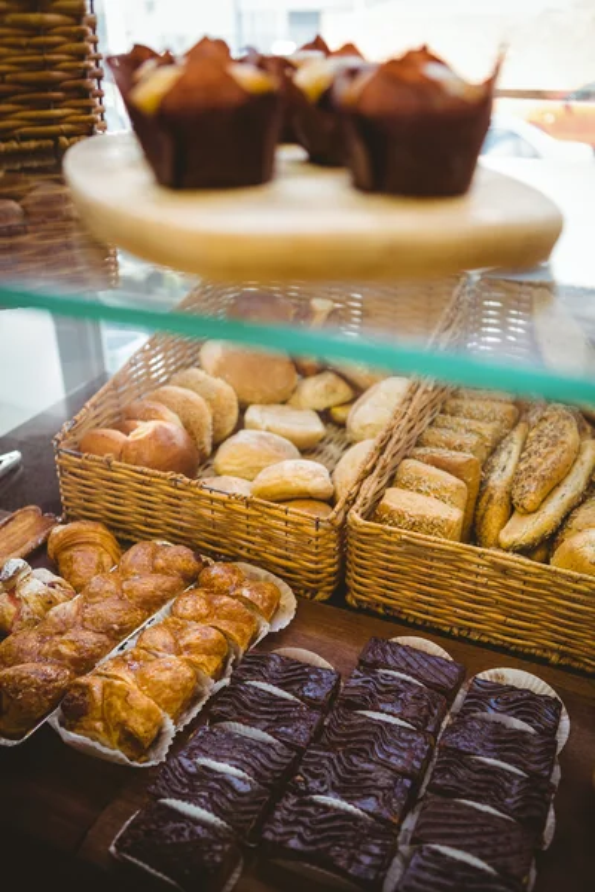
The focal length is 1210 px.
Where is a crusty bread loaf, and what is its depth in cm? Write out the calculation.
Position in the image: (499, 488)
Opposite edges: (482, 546), (521, 421)
Size in the image = sqrt((521 - 482)^2 + (546 - 421)^2) = 131 px
Actual size ≈ 12.7 cm
Distance = focal length * actual size / size in the image = 1210 * 12.7 / 131 = 117.3 cm
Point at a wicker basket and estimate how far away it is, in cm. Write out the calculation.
Position in the image: (213, 509)
Opposite edges: (112, 527), (460, 304)
Size in the image = sqrt((460 - 112)^2 + (527 - 304)^2) = 413 px
Actual size ≈ 39.7 cm
Distance = focal length * actual size / size in the image = 1210 * 39.7 / 413 = 116.3 cm
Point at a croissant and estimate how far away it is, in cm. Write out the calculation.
Position in the image: (112, 714)
Opposite edges: (67, 693), (156, 735)
Size in the image = sqrt((156 - 67)^2 + (735 - 693)^2) = 98 px
Actual size ≈ 8.0 cm
Distance = focal length * actual size / size in the image = 1210 * 8.0 / 98 = 98.8 cm
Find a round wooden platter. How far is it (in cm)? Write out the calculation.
Position in the image: (305, 223)
Opposite edges: (78, 205), (555, 241)
Size in the image = sqrt((555 - 78)^2 + (241 - 205)^2) = 478 px
Actual size ≈ 28.8 cm
Distance = focal length * actual size / size in the image = 1210 * 28.8 / 478 = 72.9 cm
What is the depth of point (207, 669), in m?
1.036
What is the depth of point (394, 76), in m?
0.714
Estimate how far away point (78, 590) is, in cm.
113.3
